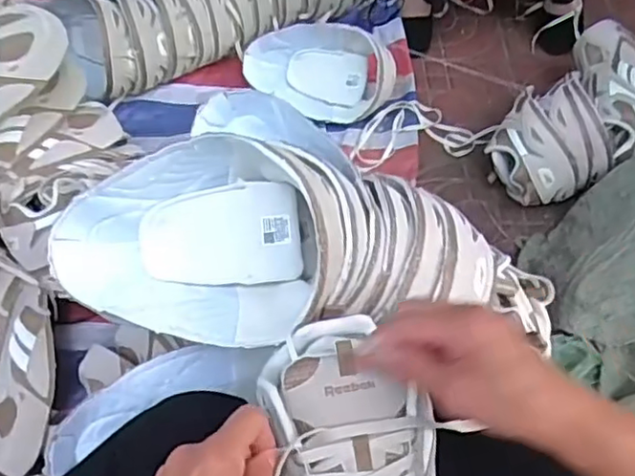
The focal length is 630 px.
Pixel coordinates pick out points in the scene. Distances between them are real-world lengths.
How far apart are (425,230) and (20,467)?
0.511 m

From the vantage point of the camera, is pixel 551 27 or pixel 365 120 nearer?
pixel 365 120

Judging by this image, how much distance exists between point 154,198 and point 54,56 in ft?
0.994

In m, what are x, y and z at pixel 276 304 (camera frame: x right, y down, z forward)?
(-0.035, 0.056, 0.534)

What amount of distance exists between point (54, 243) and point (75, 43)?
24.53 inches

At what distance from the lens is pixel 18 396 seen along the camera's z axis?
71.0 cm

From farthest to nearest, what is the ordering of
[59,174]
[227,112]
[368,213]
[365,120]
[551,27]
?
[551,27] > [365,120] > [59,174] > [227,112] > [368,213]

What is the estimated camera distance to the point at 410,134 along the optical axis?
3.409 ft

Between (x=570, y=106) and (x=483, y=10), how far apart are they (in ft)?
1.210

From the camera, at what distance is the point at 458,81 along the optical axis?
1105 mm

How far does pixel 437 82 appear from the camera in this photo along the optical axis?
111.0cm

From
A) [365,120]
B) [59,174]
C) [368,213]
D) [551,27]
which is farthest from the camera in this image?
[551,27]

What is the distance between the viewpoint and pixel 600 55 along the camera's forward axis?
3.193 feet

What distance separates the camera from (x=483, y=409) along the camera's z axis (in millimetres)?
359

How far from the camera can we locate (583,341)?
75.9 centimetres

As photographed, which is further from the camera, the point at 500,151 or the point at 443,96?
the point at 443,96

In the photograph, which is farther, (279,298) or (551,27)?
(551,27)

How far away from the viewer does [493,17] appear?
46.48 inches

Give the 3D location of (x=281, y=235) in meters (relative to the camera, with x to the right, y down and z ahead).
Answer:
(-0.031, -0.002, 0.547)

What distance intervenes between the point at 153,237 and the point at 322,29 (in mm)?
615

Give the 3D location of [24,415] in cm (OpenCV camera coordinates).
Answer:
(-32.8, 19.9, 70.4)

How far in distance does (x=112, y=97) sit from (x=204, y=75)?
15.5cm

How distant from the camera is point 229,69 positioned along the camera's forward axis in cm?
106.6
